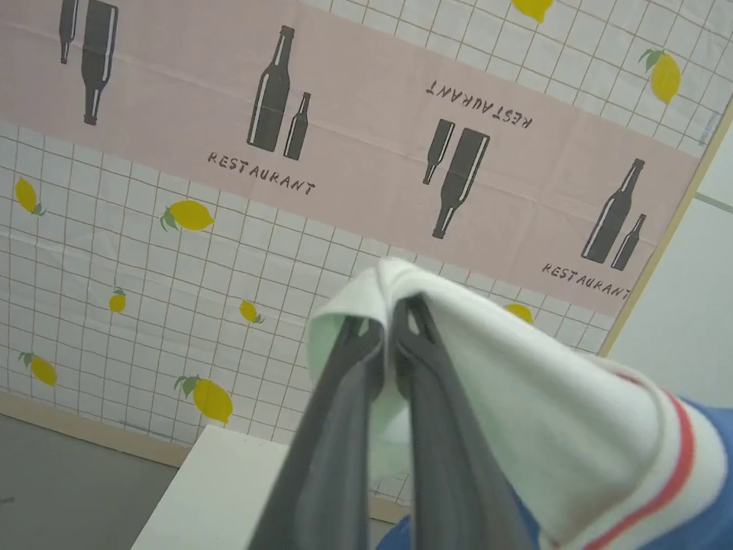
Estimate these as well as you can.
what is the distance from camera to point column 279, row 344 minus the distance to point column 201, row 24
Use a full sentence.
The camera's distance to point column 279, row 344 is greater than its distance to point column 201, row 24 by 6.8 inches.
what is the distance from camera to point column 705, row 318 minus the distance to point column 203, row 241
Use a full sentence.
The camera's distance to point column 705, row 318 is greater than its distance to point column 203, row 241 by 9.2 inches.
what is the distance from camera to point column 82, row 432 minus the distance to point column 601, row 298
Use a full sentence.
The camera's distance to point column 82, row 432 is greater than its distance to point column 601, row 298 by 4.5 inches.
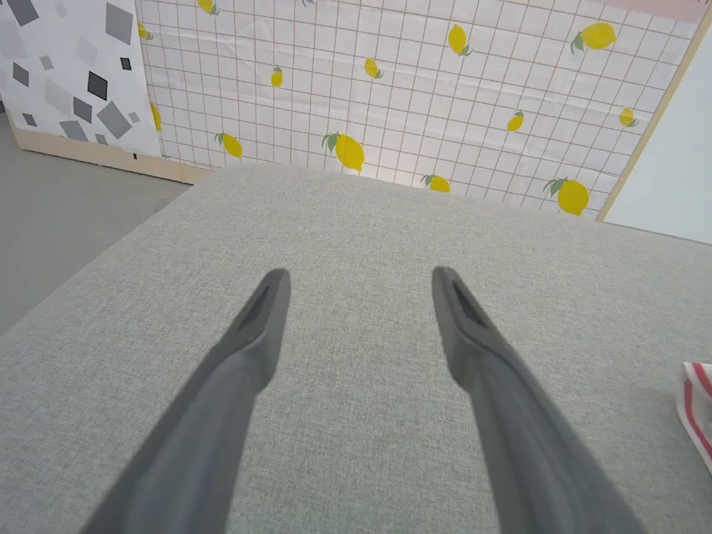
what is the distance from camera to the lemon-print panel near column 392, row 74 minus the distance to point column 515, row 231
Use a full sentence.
The camera's distance to the lemon-print panel near column 392, row 74 is greater than its distance to point column 515, row 231 by 17.3 inches.
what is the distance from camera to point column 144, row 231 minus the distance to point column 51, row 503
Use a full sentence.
The camera's distance to point column 144, row 231 is greater than its distance to point column 51, row 503 by 7.1 inches.
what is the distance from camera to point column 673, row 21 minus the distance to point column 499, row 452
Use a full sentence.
The camera's distance to point column 673, row 21 is greater than its distance to point column 499, row 452 by 24.3 inches.
